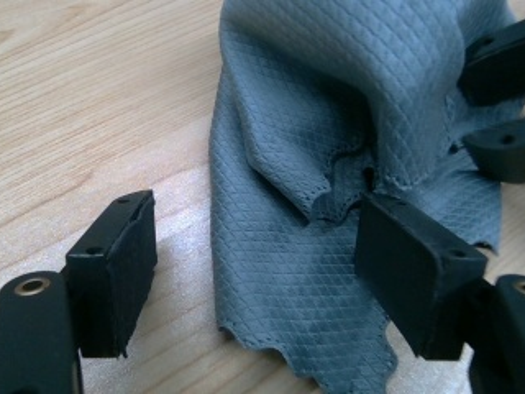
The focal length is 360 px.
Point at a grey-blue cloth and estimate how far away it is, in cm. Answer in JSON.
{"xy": [345, 115], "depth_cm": 9.8}
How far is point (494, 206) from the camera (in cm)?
9.8
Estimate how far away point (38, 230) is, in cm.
11.2
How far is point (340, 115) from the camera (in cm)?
9.8
